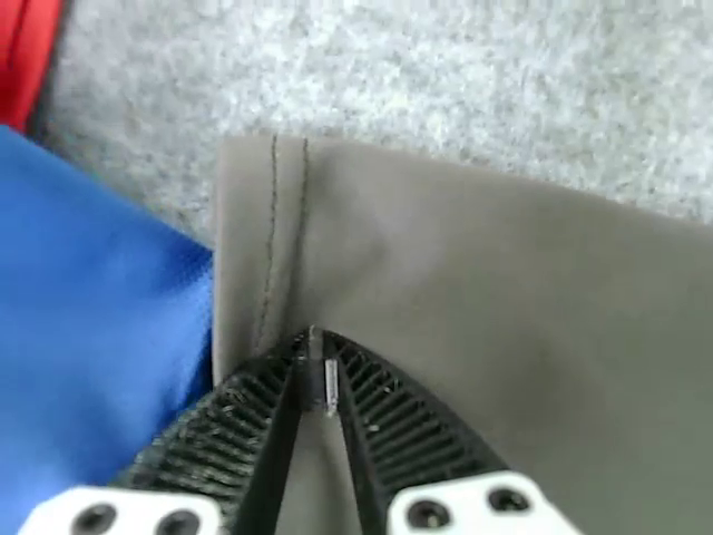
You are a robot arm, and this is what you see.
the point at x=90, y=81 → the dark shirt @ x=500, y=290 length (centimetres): 10.3
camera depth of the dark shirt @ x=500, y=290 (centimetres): 11.9
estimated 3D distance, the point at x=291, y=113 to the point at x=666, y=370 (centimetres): 10.6
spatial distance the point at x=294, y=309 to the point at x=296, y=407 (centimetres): 2.2
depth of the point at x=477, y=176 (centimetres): 11.7
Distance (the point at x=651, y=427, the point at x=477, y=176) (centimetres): 7.3
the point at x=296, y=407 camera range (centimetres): 11.5
